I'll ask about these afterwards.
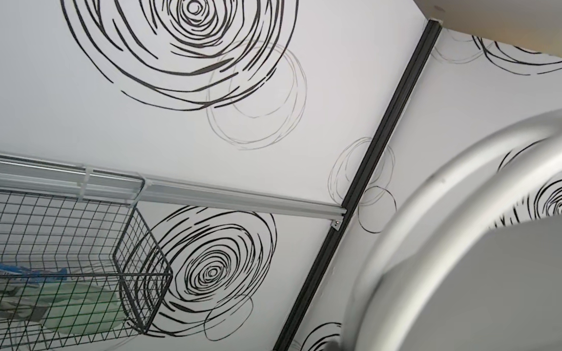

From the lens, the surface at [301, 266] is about 93.8 centimetres away.
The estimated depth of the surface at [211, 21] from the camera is 53.5 centimetres.
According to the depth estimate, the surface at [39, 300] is 40.7 centimetres from the camera.
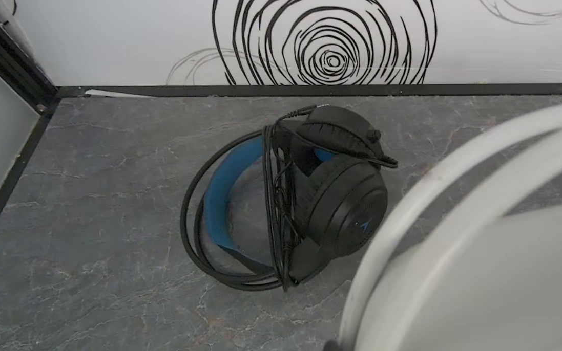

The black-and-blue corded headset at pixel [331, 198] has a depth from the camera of 30.8 centimetres.
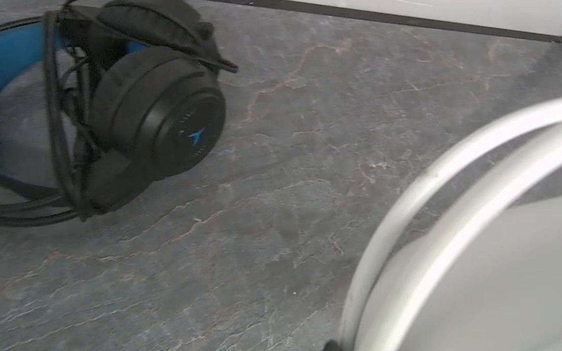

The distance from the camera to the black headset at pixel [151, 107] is 26.5 centimetres.
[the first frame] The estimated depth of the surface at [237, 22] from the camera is 55.4 centimetres.
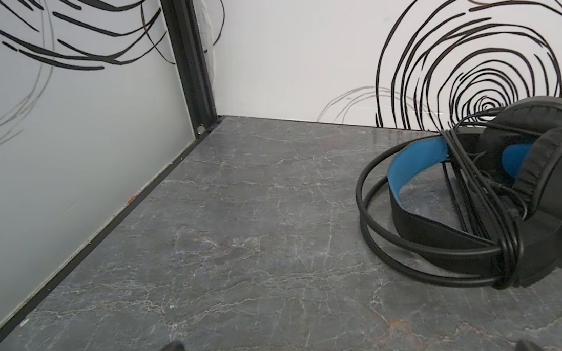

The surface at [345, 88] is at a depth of 50.5 centimetres.
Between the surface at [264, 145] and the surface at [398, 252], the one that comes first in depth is the surface at [398, 252].
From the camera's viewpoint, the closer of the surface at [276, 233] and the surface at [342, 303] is the surface at [342, 303].
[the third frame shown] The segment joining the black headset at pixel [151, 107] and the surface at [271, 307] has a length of 17.9 centimetres.
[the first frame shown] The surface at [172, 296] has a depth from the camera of 74.4 centimetres.
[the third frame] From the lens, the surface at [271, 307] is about 31.1 centimetres away.
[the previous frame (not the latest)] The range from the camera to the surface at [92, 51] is 33.3 centimetres.
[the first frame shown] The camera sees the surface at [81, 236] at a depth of 55.7 centimetres.
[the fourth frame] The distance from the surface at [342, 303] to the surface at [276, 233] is 9.4 centimetres.
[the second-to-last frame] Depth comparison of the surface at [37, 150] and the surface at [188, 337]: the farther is the surface at [37, 150].
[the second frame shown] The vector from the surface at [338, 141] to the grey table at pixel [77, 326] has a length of 30.7 centimetres.
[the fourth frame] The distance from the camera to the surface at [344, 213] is 33.4 centimetres.
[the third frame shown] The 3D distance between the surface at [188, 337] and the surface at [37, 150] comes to 19.7 centimetres.
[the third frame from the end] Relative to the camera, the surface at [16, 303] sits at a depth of 41.2 centimetres.
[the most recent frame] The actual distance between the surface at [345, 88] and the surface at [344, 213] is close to 23.7 centimetres.
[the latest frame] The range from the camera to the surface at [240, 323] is 25.8 centimetres.
